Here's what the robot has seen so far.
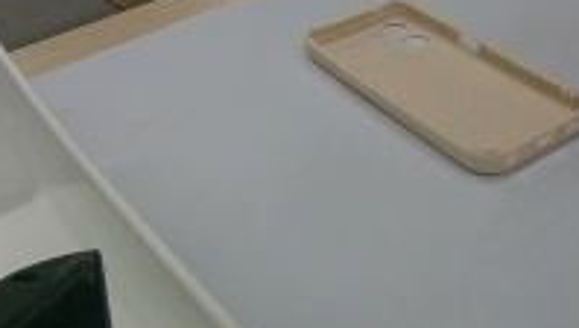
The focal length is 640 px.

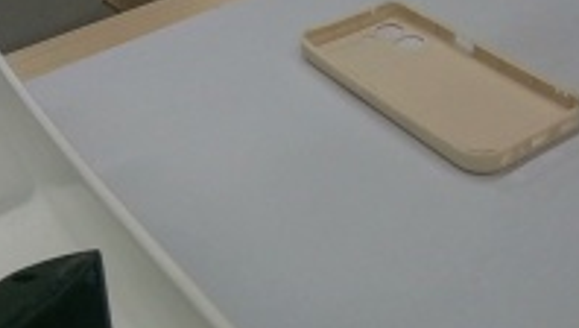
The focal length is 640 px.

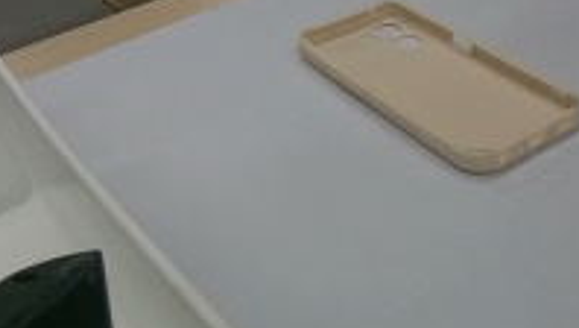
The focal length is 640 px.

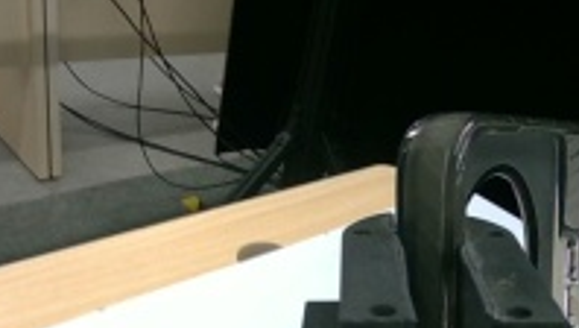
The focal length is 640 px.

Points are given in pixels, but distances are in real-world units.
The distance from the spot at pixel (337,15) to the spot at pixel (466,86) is 13.6 inches.
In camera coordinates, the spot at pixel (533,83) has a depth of 44.8 inches.
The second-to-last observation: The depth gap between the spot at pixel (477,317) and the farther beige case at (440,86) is 5.1 inches.
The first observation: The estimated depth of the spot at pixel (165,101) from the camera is 15.0 inches.
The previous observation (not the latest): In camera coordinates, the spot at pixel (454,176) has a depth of 11.6 inches.
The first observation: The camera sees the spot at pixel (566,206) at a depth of 10.6 inches.
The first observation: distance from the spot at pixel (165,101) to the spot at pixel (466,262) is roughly 8.1 inches
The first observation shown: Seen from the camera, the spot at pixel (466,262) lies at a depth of 9.8 inches.
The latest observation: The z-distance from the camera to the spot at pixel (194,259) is 20.5 inches.
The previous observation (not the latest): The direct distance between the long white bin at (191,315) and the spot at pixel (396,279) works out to 5.3 inches.
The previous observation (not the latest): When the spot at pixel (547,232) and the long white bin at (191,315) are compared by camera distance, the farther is the spot at pixel (547,232).
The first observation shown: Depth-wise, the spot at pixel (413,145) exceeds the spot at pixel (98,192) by 6.1 inches.
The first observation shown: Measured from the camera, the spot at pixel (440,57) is 15.0 inches away.
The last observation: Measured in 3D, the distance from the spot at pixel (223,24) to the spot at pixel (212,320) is 59.4 inches.
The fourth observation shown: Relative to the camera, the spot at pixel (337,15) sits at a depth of 56.3 inches.
